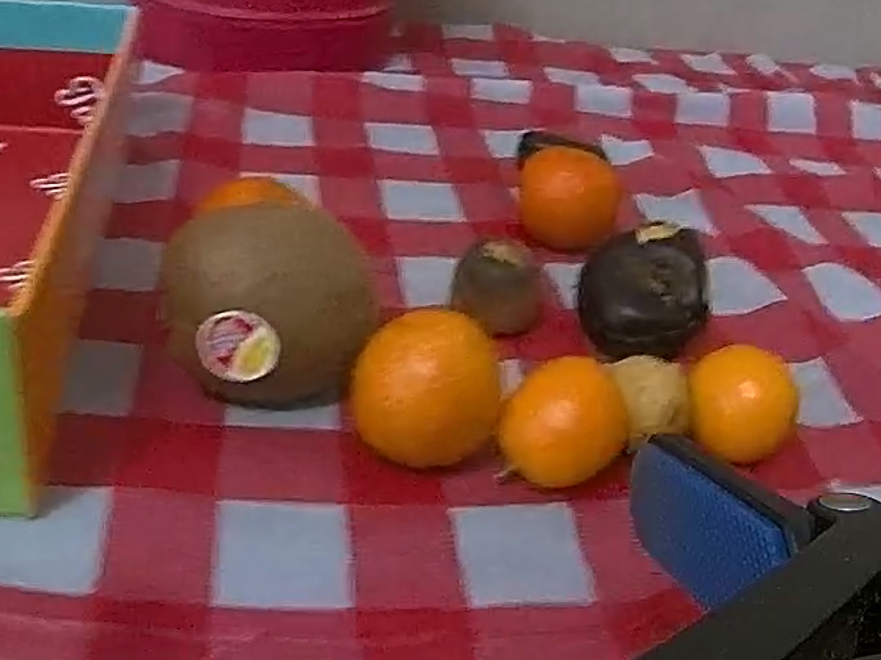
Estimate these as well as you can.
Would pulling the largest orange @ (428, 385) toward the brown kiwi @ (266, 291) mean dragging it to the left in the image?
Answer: yes
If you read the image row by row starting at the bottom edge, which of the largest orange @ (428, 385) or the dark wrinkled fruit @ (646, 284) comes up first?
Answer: the largest orange
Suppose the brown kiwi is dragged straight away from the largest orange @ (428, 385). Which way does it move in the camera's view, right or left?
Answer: left
